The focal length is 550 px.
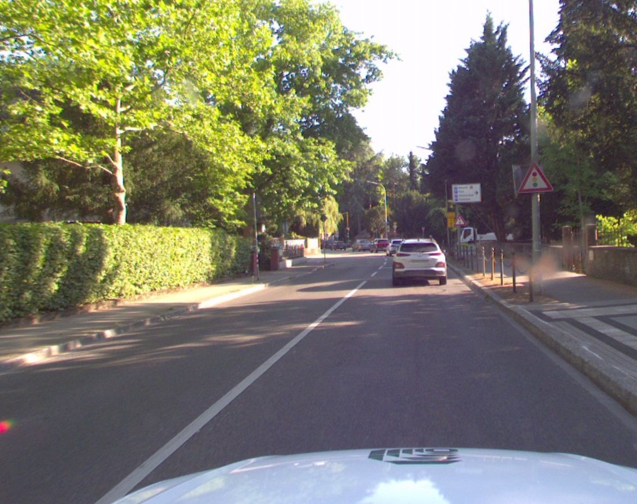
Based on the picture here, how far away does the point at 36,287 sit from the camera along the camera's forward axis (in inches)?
475

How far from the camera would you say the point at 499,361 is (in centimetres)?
652

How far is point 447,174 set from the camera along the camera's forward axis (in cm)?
3974

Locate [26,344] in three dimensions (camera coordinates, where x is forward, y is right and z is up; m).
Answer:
(9.45, -4.43, -1.41)

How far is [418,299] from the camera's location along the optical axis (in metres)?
13.4

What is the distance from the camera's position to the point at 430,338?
822 cm

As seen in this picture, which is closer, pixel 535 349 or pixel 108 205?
pixel 535 349

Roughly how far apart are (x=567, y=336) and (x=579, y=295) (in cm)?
520

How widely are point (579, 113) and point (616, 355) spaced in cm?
1140

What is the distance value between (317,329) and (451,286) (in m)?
8.50

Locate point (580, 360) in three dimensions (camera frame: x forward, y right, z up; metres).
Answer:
(5.92, 3.03, -1.23)

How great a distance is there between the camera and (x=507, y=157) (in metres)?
34.3

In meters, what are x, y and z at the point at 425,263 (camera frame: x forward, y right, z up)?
(17.63, 3.61, -0.35)

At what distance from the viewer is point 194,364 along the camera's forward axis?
7366 mm

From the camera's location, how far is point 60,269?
41.5ft

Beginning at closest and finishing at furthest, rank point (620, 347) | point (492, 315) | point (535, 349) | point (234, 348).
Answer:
point (620, 347), point (535, 349), point (234, 348), point (492, 315)

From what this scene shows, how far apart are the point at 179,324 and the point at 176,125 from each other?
15.3 metres

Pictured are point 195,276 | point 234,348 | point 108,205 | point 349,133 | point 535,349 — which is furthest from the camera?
point 349,133

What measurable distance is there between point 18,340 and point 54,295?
2748 millimetres

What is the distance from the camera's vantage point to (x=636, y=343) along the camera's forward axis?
6.13m

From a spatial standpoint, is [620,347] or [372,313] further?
[372,313]

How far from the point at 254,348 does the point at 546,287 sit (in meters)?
9.04
